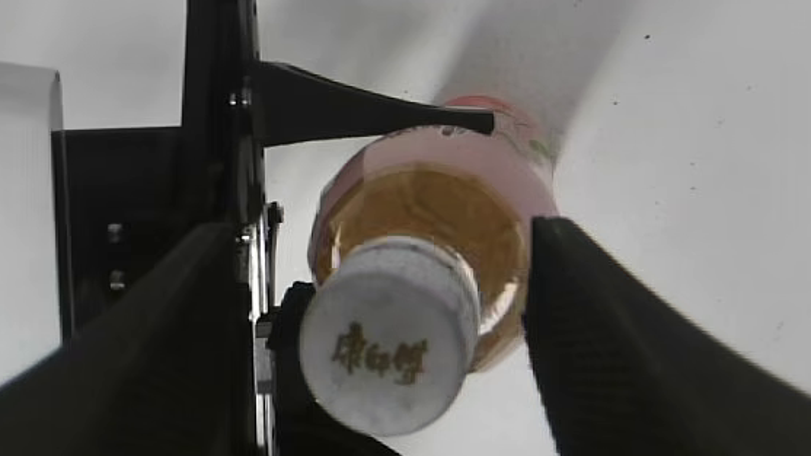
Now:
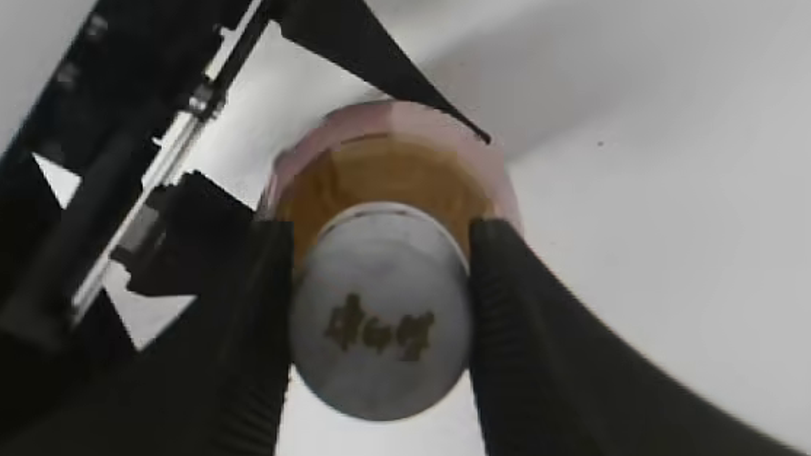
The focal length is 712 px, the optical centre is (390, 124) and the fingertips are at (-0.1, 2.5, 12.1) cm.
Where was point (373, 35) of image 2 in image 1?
[341, 94]
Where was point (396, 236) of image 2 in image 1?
[390, 270]
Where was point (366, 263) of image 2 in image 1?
[364, 296]
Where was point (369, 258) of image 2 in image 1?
[366, 291]
